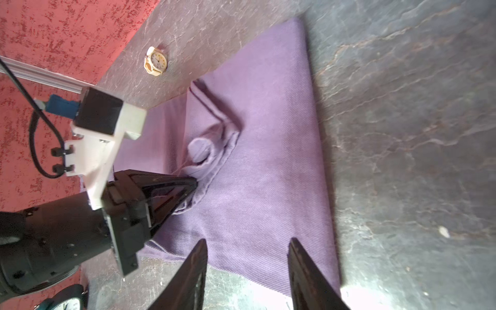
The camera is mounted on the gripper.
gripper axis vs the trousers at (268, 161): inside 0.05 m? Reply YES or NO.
YES
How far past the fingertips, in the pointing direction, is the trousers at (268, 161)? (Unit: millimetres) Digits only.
83
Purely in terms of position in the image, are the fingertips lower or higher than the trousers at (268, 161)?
lower
